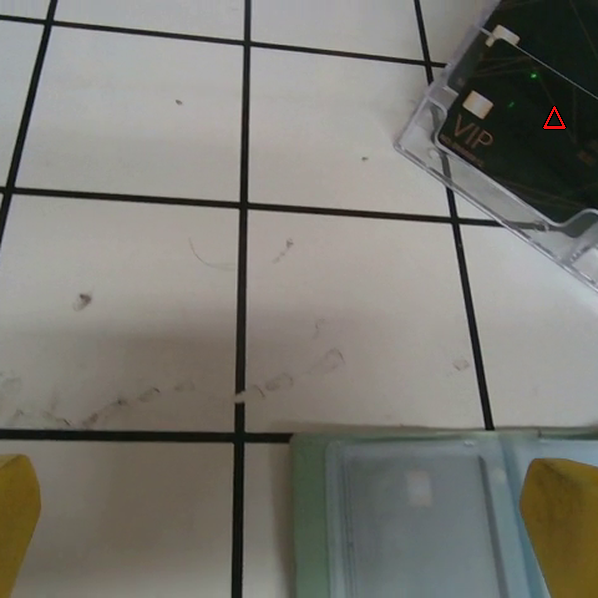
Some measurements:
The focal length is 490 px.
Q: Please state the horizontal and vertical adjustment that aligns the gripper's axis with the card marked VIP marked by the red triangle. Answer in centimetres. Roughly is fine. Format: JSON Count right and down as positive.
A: {"right_cm": 12, "down_cm": -5}
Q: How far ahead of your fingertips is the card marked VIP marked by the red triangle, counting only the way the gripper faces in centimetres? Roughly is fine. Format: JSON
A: {"answer_cm": 16}
